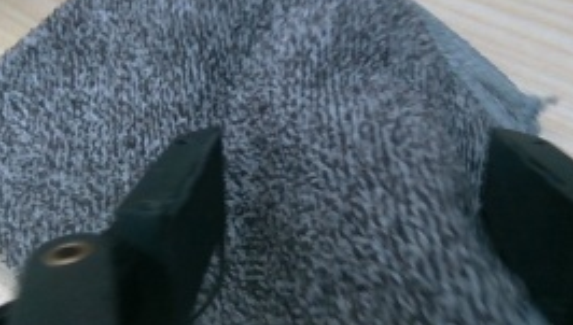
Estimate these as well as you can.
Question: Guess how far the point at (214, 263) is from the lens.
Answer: 9.8 centimeters

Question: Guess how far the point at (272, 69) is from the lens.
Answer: 11.6 centimeters

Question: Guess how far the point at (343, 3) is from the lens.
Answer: 12.9 centimeters

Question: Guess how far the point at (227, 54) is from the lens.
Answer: 12.5 centimeters

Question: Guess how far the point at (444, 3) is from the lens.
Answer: 16.3 centimeters

